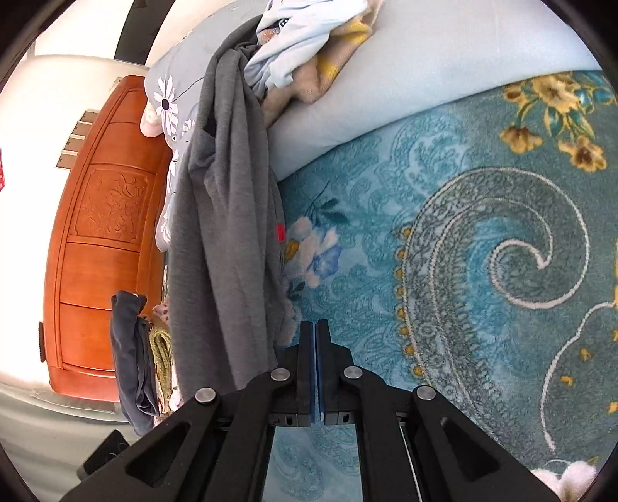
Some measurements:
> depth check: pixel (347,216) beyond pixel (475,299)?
Yes
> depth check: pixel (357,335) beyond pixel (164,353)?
No
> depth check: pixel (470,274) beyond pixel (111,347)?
No
